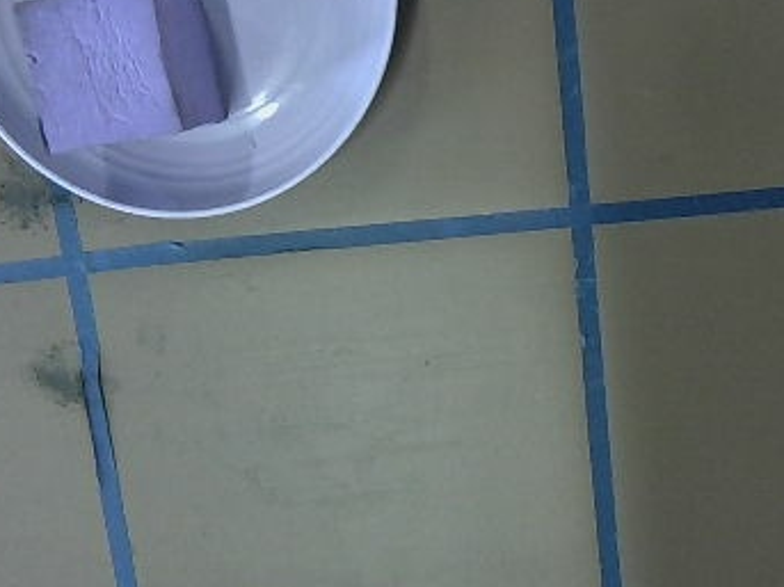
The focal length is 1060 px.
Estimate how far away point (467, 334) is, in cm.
49.9
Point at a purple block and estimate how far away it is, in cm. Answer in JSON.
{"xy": [122, 58], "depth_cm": 42.0}
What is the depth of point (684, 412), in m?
0.50
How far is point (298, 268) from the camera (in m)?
0.49
